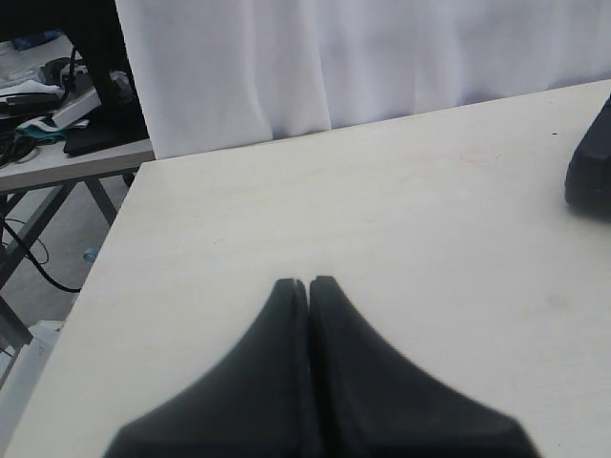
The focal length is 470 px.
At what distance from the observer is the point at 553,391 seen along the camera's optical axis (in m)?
0.288

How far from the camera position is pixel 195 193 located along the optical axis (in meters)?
0.588

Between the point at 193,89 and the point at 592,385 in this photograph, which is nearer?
the point at 592,385

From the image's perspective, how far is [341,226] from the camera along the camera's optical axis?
474 mm

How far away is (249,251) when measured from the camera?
18.26 inches

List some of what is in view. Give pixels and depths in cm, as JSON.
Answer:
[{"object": "case", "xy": [592, 163], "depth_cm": 39.4}]

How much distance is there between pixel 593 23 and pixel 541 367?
537mm

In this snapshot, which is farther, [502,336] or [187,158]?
[187,158]

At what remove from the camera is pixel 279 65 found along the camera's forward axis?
63.0 centimetres

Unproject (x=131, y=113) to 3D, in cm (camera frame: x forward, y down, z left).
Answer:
(81.4, -16.3, 29.7)

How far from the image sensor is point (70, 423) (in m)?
0.328

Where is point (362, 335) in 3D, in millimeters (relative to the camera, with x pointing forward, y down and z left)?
(85, 23, -11)

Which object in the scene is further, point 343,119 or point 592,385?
point 343,119

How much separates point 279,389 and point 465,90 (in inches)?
26.81

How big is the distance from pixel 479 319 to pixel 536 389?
63 mm

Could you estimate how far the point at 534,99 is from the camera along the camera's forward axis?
656 mm

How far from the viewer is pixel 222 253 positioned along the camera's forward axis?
0.468 meters

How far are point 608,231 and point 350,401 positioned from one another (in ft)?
1.390
